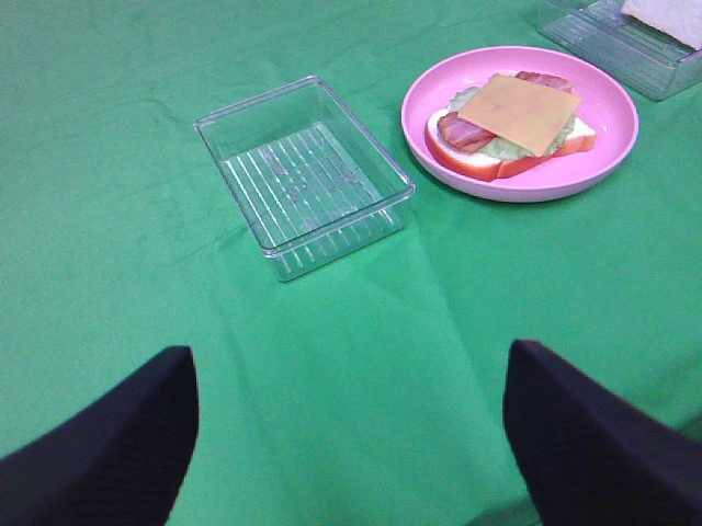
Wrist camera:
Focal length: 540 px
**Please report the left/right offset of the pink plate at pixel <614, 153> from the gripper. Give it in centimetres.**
Right: 23.8 centimetres

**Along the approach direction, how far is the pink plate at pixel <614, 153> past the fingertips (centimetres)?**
36.8 centimetres

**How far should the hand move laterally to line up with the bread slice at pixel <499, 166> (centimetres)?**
Right: 13.8 centimetres

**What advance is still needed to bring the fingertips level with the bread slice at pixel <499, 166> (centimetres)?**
36.5 centimetres

